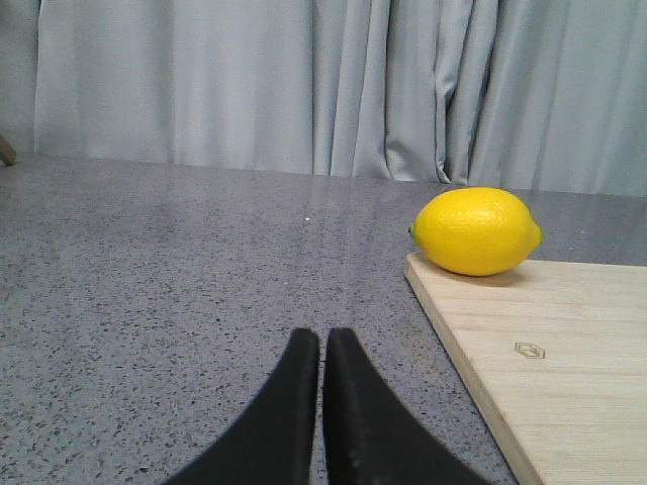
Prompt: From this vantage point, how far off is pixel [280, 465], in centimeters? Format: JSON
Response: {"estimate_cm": 6.5}

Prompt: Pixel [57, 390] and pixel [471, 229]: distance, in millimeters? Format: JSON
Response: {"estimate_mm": 265}

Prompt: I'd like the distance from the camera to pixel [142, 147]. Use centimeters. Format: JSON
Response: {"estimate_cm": 67.8}

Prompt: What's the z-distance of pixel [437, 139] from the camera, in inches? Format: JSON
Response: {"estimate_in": 27.6}

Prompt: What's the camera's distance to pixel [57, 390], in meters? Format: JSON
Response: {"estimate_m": 0.248}

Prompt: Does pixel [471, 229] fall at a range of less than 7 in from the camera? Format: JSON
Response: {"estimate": false}

